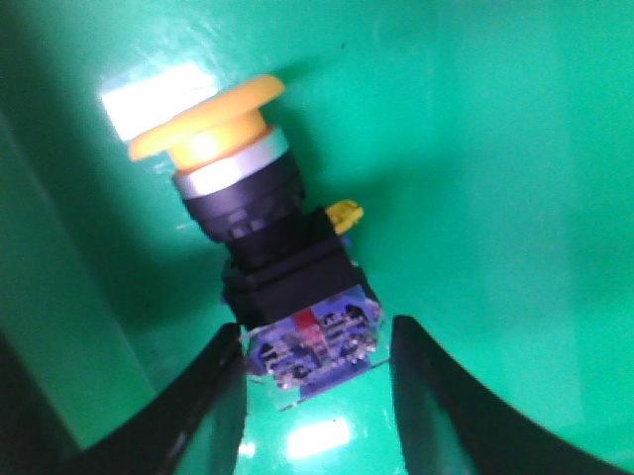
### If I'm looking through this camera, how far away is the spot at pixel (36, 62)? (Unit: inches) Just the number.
5.0

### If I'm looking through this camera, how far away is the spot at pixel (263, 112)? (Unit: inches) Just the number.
5.2

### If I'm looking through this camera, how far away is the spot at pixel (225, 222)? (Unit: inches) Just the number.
4.1

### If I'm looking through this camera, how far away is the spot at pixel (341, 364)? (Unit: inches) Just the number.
4.7

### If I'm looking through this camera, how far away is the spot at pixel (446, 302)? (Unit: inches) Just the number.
6.3

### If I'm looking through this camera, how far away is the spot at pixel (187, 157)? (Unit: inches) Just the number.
4.0

